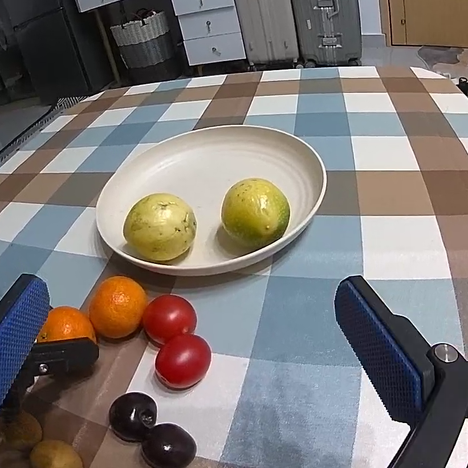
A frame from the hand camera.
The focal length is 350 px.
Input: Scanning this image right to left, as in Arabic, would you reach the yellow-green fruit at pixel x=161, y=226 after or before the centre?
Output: after
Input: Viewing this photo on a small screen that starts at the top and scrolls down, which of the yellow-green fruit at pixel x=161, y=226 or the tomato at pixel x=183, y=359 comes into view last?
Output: the tomato
